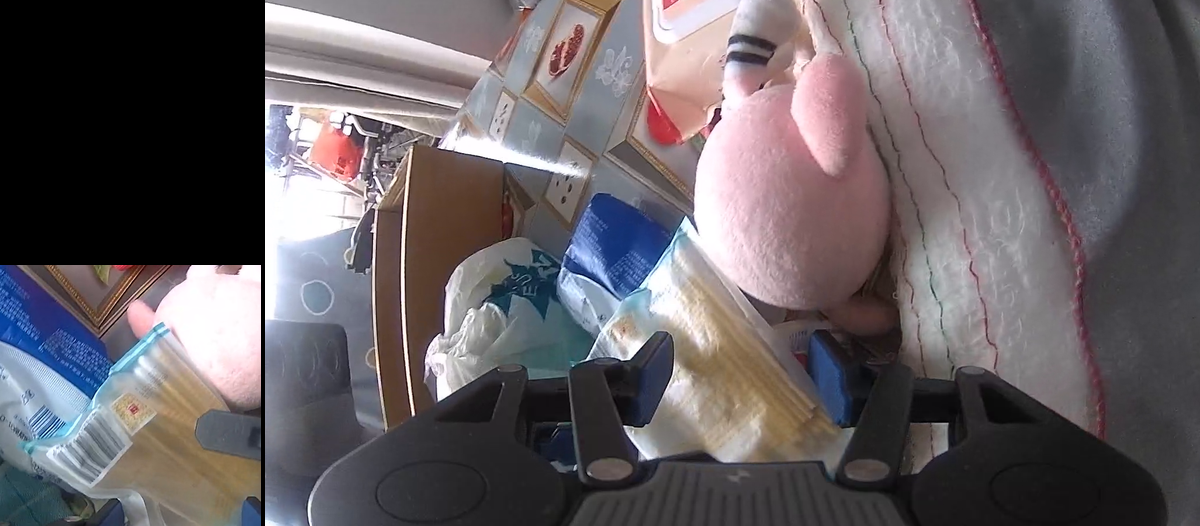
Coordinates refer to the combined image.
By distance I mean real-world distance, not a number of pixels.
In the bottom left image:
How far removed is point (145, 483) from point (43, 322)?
0.323 ft

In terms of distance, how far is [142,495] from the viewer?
0.458 ft

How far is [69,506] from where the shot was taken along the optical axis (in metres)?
0.19

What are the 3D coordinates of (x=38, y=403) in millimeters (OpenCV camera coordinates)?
(-46, 3, 160)

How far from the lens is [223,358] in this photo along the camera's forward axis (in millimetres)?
172

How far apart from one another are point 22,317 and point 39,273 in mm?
67

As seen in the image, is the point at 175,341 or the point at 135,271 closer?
the point at 175,341

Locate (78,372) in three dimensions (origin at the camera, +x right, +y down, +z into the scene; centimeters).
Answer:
(-2.7, -1.2, 17.0)

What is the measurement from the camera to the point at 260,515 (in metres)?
0.11

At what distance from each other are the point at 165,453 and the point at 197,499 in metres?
0.03

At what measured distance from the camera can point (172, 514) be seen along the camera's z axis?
0.469 feet

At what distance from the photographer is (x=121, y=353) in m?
0.23

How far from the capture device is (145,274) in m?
0.24

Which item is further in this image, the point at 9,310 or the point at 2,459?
the point at 2,459

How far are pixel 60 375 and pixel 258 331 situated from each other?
0.10 meters

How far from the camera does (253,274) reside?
178 mm

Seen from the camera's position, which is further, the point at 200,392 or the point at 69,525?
the point at 200,392

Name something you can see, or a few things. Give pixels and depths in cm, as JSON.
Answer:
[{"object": "pink plush toy", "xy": [239, 347], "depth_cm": 16.8}]
